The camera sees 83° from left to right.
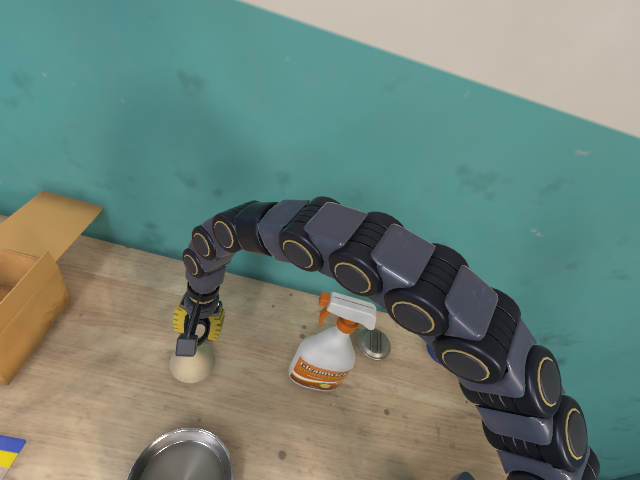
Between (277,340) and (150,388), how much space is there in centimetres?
24.8

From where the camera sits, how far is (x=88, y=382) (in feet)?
2.007

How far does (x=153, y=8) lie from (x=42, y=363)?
1.939 feet

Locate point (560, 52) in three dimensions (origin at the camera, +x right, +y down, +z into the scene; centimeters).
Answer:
(30.5, -23.8, 45.6)

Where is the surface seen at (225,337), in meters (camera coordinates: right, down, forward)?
(-0.192, 0.198, 0.731)

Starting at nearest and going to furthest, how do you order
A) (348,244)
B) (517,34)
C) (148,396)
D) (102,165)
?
(348,244)
(517,34)
(148,396)
(102,165)

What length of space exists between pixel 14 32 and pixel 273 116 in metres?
0.380

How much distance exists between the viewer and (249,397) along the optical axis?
665 mm

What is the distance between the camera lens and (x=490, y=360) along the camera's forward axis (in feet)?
0.859

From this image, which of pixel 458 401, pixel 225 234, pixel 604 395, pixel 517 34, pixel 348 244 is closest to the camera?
pixel 348 244

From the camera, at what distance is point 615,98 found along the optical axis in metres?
0.487

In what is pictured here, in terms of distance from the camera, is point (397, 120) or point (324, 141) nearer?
point (397, 120)

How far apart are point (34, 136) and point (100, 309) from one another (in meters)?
0.334

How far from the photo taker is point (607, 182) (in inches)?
22.67

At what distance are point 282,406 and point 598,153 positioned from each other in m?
0.672

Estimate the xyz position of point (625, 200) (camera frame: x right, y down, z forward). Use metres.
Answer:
(0.506, -0.065, 0.595)

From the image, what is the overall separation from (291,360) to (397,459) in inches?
10.46

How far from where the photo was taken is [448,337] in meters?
0.278

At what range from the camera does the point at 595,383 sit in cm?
102.1

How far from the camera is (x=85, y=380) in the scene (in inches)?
24.12

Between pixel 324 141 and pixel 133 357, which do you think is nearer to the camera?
pixel 324 141

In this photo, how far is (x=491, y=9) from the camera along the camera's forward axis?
0.432m

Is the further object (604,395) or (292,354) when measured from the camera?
(604,395)
